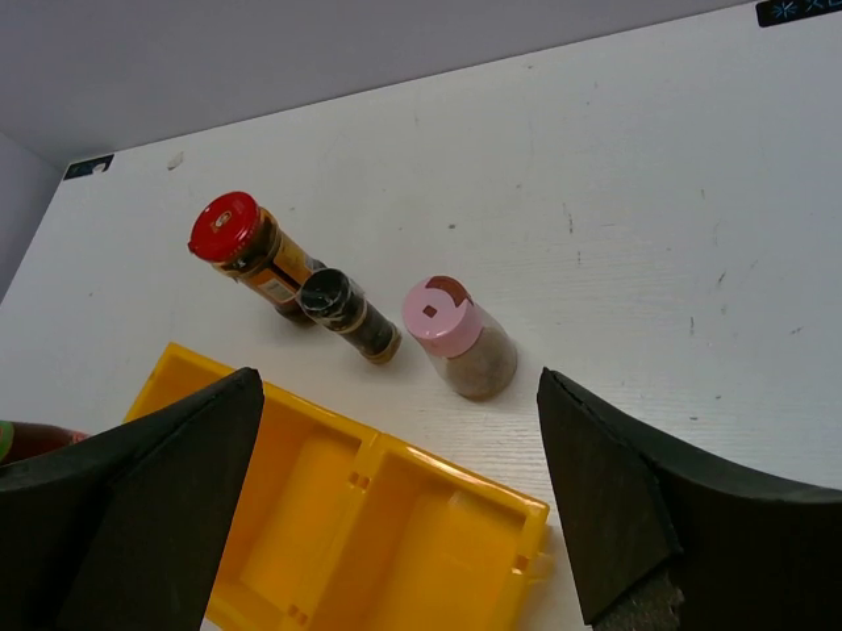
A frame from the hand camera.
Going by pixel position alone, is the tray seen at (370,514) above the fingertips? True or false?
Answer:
False.
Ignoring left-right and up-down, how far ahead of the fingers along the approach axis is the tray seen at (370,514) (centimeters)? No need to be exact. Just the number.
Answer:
4
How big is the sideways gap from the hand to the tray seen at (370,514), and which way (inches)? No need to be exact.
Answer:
left: 1
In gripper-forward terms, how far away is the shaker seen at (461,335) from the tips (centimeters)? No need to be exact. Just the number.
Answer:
12
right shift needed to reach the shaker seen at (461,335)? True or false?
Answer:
True.
